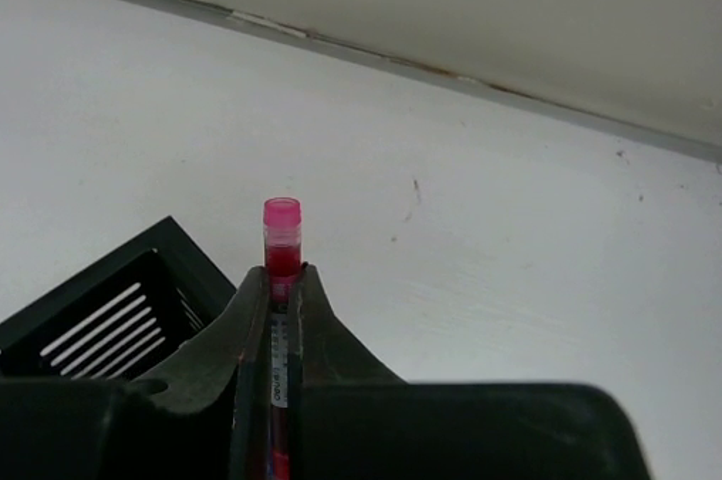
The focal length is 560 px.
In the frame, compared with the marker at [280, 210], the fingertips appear lower.
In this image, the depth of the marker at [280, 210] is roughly 6 inches.
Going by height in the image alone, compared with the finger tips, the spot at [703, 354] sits lower.
